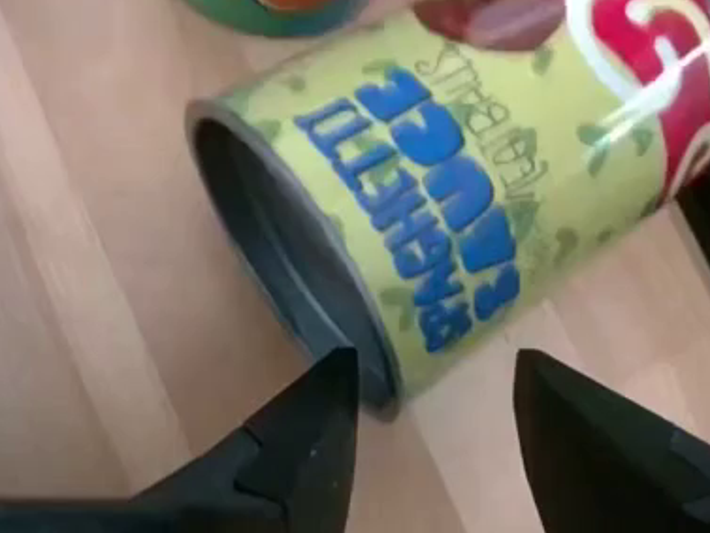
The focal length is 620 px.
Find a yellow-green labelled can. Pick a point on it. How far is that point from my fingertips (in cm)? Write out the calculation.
Where the fingertips would meet: at (442, 390), depth ≈ 10.9 cm
Yellow-green labelled can: at (479, 153), depth ≈ 8.8 cm
Ahead = object depth - fingertip depth = 8.8 - 10.9 = -2.1 cm
Right of the fingertips ≈ 0.3 cm
Down from the fingertips ≈ -3.7 cm
Straight-line distance = √(ahead² + right² + down²) = √((-2.1)² + 0.3² + (-3.7)²) = 4.3 cm
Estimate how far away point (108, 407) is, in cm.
12.0
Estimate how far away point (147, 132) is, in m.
0.134
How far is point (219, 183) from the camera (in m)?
0.118
